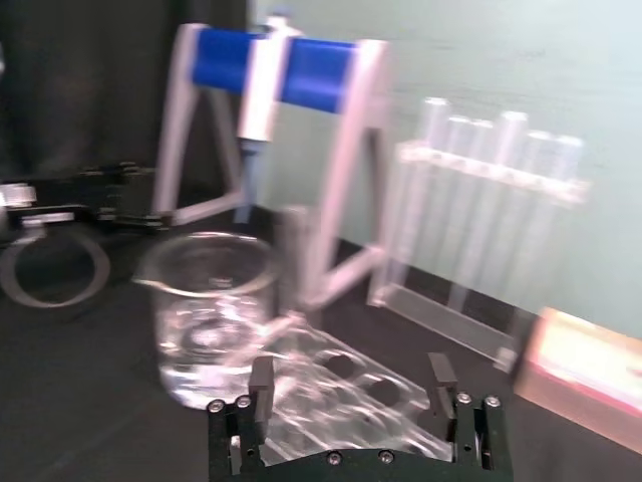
Operator: 32 cm: is the spot at pixel (97, 82) farther than that from the camera? Yes or no?
Robot: yes
Operator: Which sits closer to the camera, the spot at pixel (597, 173) or the spot at pixel (163, 63), in this frame?
Robot: Going with the spot at pixel (597, 173).
Operator: Tell me the distance from the viewpoint to the spot at pixel (396, 412). Report lengths in centimeters.
Robot: About 33.4 cm from the camera.
Operator: From the camera's point of view, which is nearer: the spot at pixel (193, 351) or the spot at pixel (66, 195)?
Robot: Should be the spot at pixel (193, 351).
Operator: From this vantage point, how far off is the spot at pixel (227, 319) in centimeters?
Robot: About 27.9 cm.
